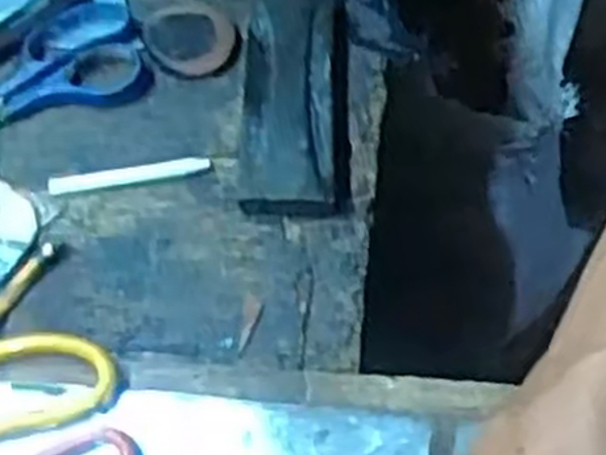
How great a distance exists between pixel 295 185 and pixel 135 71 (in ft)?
0.420

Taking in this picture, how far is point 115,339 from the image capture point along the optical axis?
526 millimetres

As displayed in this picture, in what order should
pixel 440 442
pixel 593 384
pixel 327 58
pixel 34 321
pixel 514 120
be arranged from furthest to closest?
pixel 514 120
pixel 327 58
pixel 34 321
pixel 440 442
pixel 593 384

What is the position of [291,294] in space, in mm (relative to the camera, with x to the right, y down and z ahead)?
(-6, 34, 531)

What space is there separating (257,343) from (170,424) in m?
0.067

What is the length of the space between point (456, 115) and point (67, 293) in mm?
392

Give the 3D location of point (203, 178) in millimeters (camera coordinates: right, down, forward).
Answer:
(-54, -26, 572)

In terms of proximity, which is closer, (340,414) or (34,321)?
(340,414)

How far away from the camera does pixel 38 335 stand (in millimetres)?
483

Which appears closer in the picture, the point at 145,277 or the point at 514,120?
the point at 145,277

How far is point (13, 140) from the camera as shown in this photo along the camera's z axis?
59.7cm

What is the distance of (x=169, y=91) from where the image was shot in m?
0.610

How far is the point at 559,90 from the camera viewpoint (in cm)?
88.6

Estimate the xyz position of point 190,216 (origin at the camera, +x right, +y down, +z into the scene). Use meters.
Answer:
(-0.059, -0.005, 0.558)

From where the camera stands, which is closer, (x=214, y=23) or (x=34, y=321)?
(x=34, y=321)

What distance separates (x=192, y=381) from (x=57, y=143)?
19.0cm

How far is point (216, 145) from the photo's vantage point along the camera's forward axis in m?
0.585

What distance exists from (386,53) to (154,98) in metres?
0.138

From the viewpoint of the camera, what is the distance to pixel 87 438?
0.464m

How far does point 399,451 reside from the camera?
0.442m

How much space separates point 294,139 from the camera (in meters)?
0.574

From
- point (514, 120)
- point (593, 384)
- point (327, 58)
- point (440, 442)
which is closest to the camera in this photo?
point (593, 384)

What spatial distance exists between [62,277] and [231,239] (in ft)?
0.289
